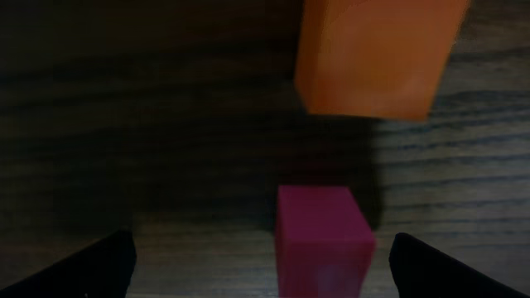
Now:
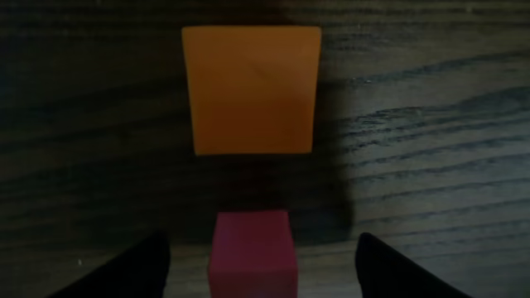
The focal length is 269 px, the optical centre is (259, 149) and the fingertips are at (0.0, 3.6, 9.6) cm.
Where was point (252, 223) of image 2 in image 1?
[314, 198]
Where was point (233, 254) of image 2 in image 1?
[305, 227]
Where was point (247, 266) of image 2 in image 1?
[322, 238]
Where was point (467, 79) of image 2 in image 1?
out of view
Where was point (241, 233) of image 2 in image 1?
[306, 206]
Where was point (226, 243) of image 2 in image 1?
[294, 216]
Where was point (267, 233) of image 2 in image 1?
[333, 208]
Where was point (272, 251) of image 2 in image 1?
[343, 225]
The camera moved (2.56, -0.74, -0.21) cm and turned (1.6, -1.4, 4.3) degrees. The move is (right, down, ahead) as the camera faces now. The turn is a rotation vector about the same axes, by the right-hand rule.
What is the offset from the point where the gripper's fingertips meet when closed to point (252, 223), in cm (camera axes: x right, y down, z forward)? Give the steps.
In image 1: (314, 198)
Lens distortion: small
With the camera's turn undone = (314, 198) rotated by (-1.6, 1.4, -4.3) degrees = (325, 202)
Shift in x = 325 - 252 = 73 px
Pixels from centre = 325 - 259 = 66 px
Depth = (focal length · move right - pixels from centre · move ahead) / shift = (269 · 2.56 - 66 · (-0.21)) / 73 = (688.64 - (-13.86)) / 73 = 702.5 / 73 = 9.6 cm
Right of the camera = (x - centre x) · depth / focal length = (252 - 259) · 9.6 / 269 = -0.2 cm
Down from the camera = (y - centre y) · depth / focal length = (223 - 149) · 9.6 / 269 = 2.6 cm
Offset = (right, down, depth) - fingertips = (-0.2, 2.6, 9.6) - (0.0, 3.6, 9.6) = (-0.2, -1.0, 0.0) cm
Would closing now pinch that exact spot? yes
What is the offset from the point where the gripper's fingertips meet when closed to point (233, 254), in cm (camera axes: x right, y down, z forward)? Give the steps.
In image 1: (305, 227)
Lens distortion: small
With the camera's turn undone = (305, 227) rotated by (-1.6, 1.4, -4.3) degrees = (318, 232)
Shift in x = 318 - 233 = 85 px
Pixels from centre = 318 - 259 = 59 px
Depth = (focal length · move right - pixels from centre · move ahead) / shift = (269 · 2.56 - 59 · (-0.21)) / 85 = (688.64 - (-12.39)) / 85 = 701.03 / 85 = 8.2 cm
Right of the camera = (x - centre x) · depth / focal length = (233 - 259) · 8.2 / 269 = -0.8 cm
Down from the camera = (y - centre y) · depth / focal length = (254 - 149) · 8.2 / 269 = 3.2 cm
Offset = (right, down, depth) - fingertips = (-0.8, 3.2, 8.2) - (0.0, 3.6, 9.6) = (-0.8, -0.4, -1.4) cm
Would closing now pinch that exact spot? yes
